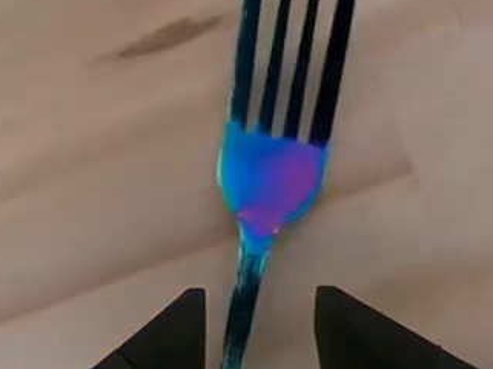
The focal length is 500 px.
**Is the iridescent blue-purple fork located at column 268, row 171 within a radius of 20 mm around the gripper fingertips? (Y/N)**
N.

